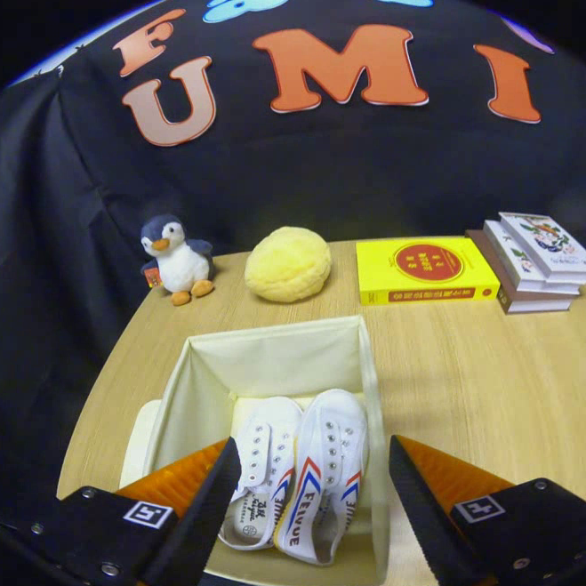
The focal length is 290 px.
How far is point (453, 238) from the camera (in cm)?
58.4
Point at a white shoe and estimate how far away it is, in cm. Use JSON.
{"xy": [331, 433], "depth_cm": 28.4}
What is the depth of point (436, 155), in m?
0.541
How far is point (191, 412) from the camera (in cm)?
28.8
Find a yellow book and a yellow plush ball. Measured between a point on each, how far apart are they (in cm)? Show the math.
Yellow book: pixel (426, 268), depth ≈ 51.9 cm
Yellow plush ball: pixel (291, 258), depth ≈ 50.1 cm
Difference across the image ≈ 25.6 cm
Depth difference = 51.9 - 50.1 = 1.8 cm
Distance = √(difference across the image² + depth difference²) = √(25.6² + 1.8²) = 25.7 cm
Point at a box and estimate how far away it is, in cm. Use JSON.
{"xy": [240, 366], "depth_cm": 33.3}
